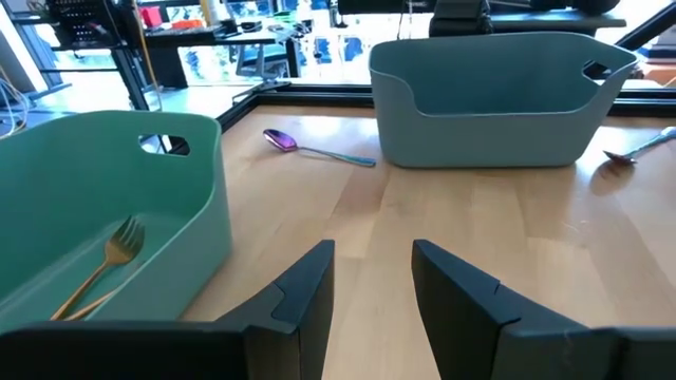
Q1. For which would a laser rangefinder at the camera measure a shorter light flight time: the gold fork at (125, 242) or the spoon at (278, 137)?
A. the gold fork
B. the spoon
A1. A. the gold fork

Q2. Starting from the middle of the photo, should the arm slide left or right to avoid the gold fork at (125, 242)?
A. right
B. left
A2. A. right

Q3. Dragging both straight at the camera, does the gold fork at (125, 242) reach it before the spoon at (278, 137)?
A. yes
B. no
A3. A. yes

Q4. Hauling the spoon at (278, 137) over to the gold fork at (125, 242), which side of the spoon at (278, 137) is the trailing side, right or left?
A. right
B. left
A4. A. right

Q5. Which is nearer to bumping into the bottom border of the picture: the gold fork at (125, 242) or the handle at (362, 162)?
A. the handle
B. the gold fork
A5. B. the gold fork

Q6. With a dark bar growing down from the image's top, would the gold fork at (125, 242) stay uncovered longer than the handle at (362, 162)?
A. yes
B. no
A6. A. yes

